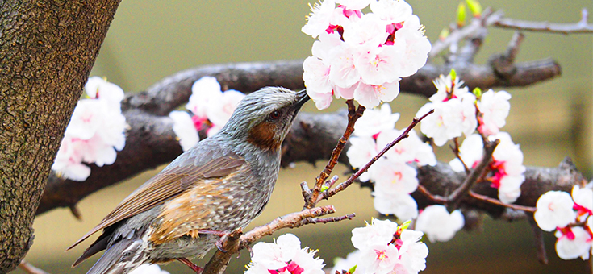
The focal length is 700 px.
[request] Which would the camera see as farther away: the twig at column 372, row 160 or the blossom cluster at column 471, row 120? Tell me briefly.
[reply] The blossom cluster, I'd say.
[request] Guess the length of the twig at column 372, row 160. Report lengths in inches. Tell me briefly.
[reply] Probably 3.1 in.
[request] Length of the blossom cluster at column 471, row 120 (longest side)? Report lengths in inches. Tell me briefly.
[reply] 3.9 in, roughly.
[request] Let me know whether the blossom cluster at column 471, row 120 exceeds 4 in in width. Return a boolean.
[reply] false
